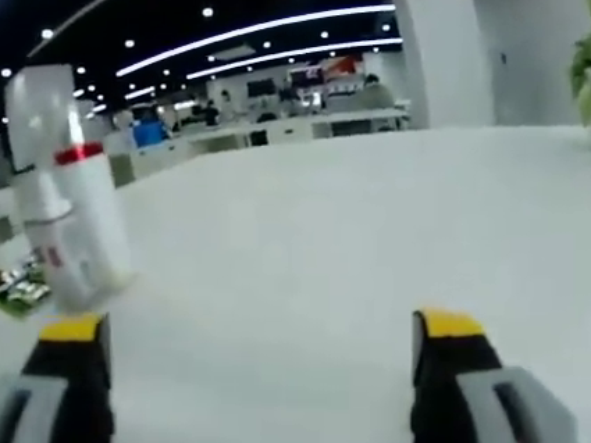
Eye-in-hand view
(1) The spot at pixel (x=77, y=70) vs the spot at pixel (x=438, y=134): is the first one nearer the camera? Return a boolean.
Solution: False
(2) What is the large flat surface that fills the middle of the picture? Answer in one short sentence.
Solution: It is a white tabletop.
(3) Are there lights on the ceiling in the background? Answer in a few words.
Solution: Yes, there are.
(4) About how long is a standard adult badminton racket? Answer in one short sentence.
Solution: A standard badminton racket is about 67 centimetres long.
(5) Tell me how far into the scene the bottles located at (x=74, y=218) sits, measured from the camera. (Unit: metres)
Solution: 0.18 m.
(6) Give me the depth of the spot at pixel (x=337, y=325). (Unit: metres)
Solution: 0.17 m.
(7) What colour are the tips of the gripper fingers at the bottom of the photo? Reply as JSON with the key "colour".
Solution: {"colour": "yellow"}
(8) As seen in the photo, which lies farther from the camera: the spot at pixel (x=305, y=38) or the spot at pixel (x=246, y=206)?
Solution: The spot at pixel (x=305, y=38).
